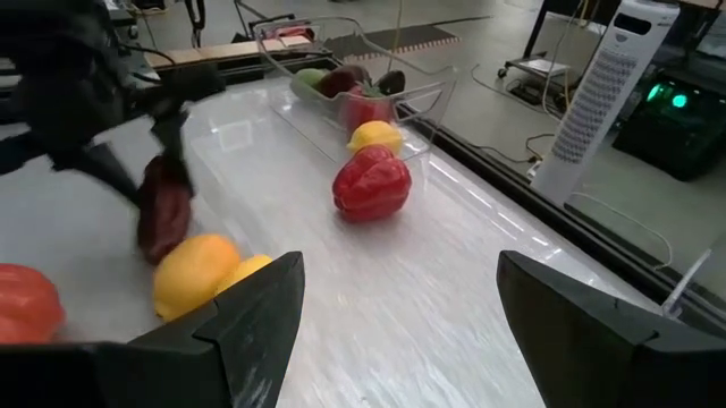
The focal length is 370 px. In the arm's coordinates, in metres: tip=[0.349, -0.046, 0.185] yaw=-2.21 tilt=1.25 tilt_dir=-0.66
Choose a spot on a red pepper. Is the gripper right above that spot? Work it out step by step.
Red pepper: pixel (371, 185)
Where the gripper would land: below the picture
Error right in the picture ≈ 0.003 m
Error up in the picture ≈ 0.218 m
Picture right, in the arm's axes = (cos(yaw), sin(yaw)) = (cos(-2.21), sin(-2.21)) = (-0.597, -0.803)
Picture up, in the arm's axes = (-sin(yaw), cos(yaw)) = (0.803, -0.597)
Move = error right × picture right + error up × picture up = 0.003 × (-0.597, -0.803) + 0.218 × (0.803, -0.597) = (0.173, -0.133) m
Target = tip + move = (0.349, -0.046) + (0.173, -0.133) = (0.522, -0.179) m
Distance to move = √(0.173² + (-0.133)²) = 0.218 m
Lined up (within 0.02 m)? 0.218 ≥ 0.02, so no
